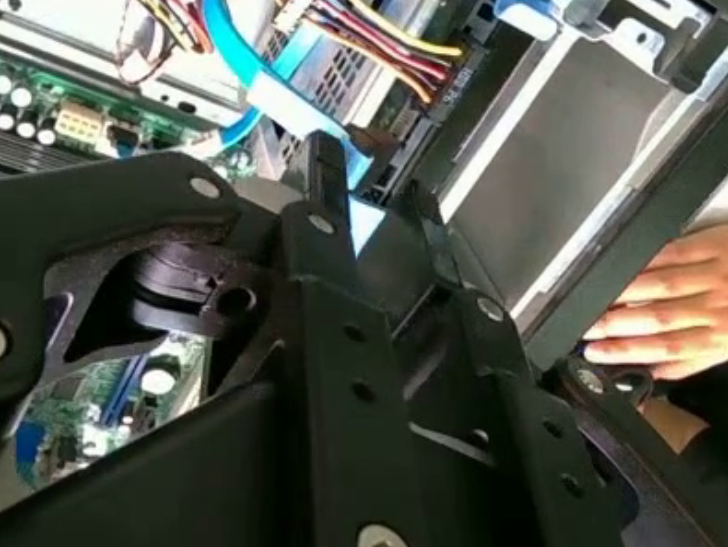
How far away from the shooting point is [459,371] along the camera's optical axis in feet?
0.37

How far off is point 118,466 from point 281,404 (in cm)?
2.2

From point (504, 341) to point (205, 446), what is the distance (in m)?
0.06

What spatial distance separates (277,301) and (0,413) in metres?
0.04

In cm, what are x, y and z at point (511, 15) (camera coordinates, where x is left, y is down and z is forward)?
(-3.8, -6.7, 19.0)

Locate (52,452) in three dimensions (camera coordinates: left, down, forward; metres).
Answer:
(0.194, 0.111, 0.442)

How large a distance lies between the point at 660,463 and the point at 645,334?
39.7 cm

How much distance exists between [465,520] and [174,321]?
5.1 centimetres

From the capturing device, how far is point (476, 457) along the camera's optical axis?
0.313 ft

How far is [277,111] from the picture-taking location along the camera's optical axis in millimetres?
159

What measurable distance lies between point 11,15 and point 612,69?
245 millimetres

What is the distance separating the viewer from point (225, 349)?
0.370ft

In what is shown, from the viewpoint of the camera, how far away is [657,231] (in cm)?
23.5

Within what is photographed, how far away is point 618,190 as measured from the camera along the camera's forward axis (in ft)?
0.75

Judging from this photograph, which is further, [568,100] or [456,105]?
[568,100]

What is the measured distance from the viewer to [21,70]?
30.5 centimetres

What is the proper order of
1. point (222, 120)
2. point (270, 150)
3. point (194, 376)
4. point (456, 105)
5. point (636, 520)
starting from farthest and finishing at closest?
1. point (194, 376)
2. point (222, 120)
3. point (270, 150)
4. point (456, 105)
5. point (636, 520)

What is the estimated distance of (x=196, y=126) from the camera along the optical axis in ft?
1.13

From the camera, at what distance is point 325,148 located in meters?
0.15

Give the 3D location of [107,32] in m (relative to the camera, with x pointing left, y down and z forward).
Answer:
(0.114, -0.107, 0.313)

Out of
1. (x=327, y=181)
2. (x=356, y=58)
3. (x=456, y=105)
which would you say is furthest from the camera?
(x=356, y=58)

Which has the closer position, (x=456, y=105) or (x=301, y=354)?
(x=301, y=354)

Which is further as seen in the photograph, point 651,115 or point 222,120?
point 222,120
